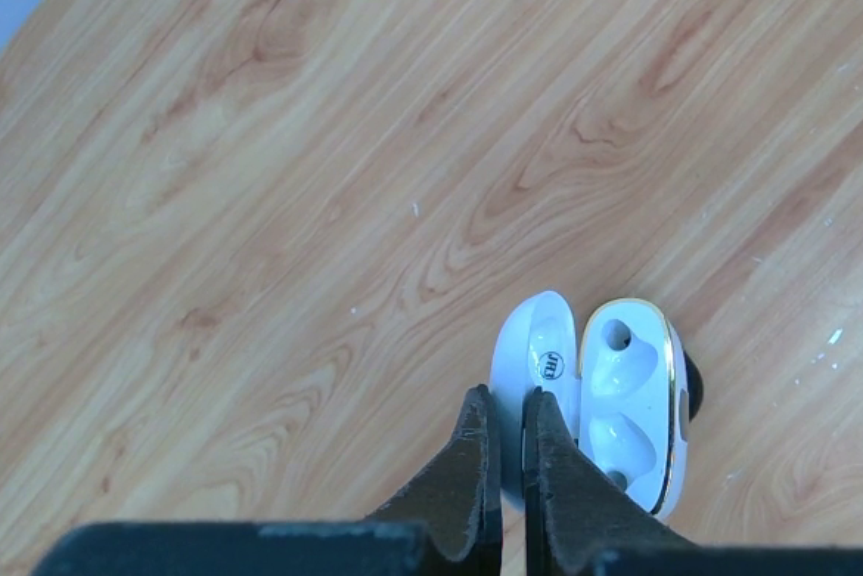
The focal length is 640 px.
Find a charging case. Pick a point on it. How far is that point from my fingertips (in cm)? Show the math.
Where the fingertips would meet: pixel (515, 403), depth ≈ 14.9 cm
Charging case: pixel (617, 380), depth ≈ 15.0 cm
Forward = object depth - fingertip depth = 15.0 - 14.9 = 0.1 cm
Right of the fingertips ≈ 2.4 cm
Down from the fingertips ≈ -0.5 cm
Total distance = sqrt(forward^2 + right^2 + down^2) = sqrt(0.1^2 + 2.4^2 + (-0.5)^2) = 2.5 cm
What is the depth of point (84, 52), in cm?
40.1
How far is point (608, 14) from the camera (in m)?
0.330
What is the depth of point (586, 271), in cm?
32.3
